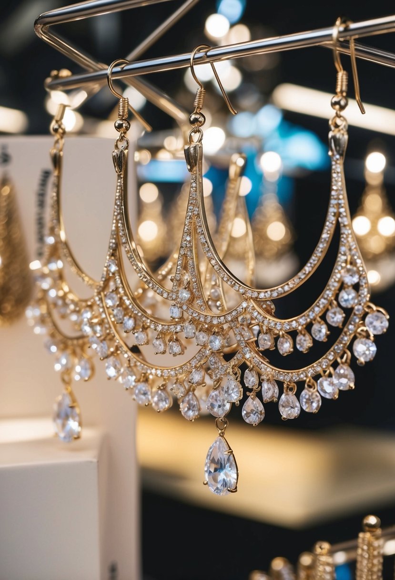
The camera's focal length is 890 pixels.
Q: In this picture, how far from the camera is the gold earring hook loop at pixel (352, 59)?
A: Around 18.9 centimeters.
Q: need distance pixel (176, 305) to the gold earring hook loop at pixel (352, 59)
A: Approximately 6.8 centimeters.
Q: Can you tell how far the sparkling gemstone at pixel (220, 468) is from the camera?
A: 20.5 centimeters from the camera.
Q: When you look at this photo, can you tell me which of the two, pixel (176, 305) or pixel (25, 402), is positioned farther away from the camera that took it?
A: I think pixel (25, 402).
Q: What distance separates pixel (123, 422) from the sparkling gemstone at pixel (220, 468)?
A: It's about 7.4 centimeters.
Q: What distance is there between pixel (25, 402) and pixel (37, 428)?
A: Approximately 1.2 centimeters.
Q: So is pixel (123, 422) further from the camera than 17 centimeters, would you say? (yes/no)
A: Yes
Q: Checking: how far is pixel (37, 428) from my camera right now?
A: Depth: 26.7 centimeters.
